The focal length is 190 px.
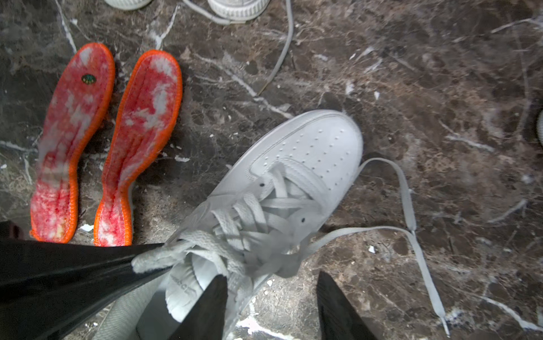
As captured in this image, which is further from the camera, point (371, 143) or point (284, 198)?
point (371, 143)

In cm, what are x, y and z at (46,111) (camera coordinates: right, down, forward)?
(-28.5, -7.6, 24.4)

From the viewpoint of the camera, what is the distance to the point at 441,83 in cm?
20.8

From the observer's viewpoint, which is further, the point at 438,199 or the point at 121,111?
the point at 121,111

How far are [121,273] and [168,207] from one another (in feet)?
0.424

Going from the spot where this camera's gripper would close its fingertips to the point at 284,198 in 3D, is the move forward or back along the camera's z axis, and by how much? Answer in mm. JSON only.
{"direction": "forward", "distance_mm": 45}

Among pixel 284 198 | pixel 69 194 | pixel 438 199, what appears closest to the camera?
pixel 284 198

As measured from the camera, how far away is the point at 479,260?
0.638ft

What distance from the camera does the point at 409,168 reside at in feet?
0.673

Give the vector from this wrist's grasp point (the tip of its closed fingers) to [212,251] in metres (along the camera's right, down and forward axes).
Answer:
(-0.033, -0.009, 0.015)

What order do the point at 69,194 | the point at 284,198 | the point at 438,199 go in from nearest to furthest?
1. the point at 284,198
2. the point at 438,199
3. the point at 69,194

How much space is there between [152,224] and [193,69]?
0.180 meters

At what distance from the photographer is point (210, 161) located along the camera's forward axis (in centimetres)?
22.3

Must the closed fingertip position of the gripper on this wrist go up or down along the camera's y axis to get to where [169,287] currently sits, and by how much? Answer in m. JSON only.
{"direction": "down", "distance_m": 0.020}

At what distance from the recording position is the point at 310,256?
0.682ft

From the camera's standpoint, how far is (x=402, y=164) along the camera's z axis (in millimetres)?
206

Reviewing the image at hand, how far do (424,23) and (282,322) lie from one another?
0.345 metres

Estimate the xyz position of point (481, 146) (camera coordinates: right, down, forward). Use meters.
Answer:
(0.225, -0.028, 0.201)

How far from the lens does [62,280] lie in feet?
0.287

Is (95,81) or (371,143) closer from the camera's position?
(371,143)

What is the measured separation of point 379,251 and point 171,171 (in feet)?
0.813

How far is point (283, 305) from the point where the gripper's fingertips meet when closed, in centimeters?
13.9

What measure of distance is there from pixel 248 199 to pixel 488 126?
0.264 m

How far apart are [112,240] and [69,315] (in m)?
0.163

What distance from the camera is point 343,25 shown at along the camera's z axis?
22.0 centimetres

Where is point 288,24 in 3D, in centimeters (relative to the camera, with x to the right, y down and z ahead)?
(2.4, -16.5, 22.5)

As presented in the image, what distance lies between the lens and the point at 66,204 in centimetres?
22.2
